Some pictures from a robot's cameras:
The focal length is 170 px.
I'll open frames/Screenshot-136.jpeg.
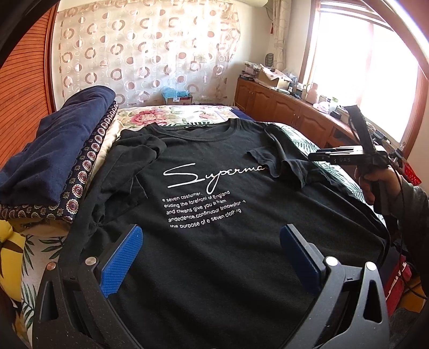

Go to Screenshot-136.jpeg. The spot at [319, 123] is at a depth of 112.6 cm.
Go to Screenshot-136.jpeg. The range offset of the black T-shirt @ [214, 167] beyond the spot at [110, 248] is 19.0 cm.
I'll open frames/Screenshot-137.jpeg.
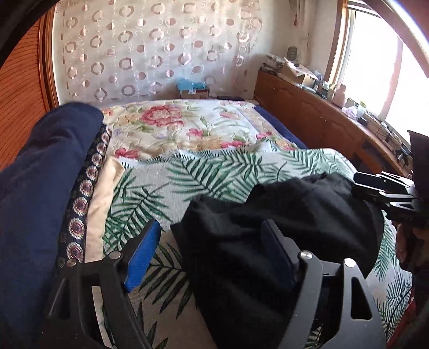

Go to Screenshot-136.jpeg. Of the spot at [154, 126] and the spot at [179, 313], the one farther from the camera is the spot at [154, 126].
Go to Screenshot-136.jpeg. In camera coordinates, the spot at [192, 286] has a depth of 12.8 cm.
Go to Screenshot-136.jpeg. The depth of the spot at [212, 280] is 13.6 cm.
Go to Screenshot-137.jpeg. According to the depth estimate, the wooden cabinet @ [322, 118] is 111.2 cm from the camera.
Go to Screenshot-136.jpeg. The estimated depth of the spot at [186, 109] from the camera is 122.8 cm.
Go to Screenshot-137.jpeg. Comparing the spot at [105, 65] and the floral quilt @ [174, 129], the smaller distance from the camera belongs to the floral quilt @ [174, 129].
